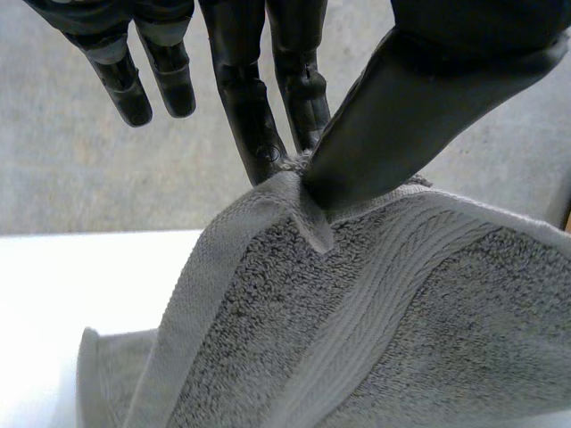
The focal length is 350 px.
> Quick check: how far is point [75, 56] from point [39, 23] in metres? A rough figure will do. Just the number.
0.06
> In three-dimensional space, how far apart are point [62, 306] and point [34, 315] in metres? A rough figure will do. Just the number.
0.02
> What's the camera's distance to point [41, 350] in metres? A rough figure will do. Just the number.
0.27
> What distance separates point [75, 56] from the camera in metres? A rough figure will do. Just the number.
0.57
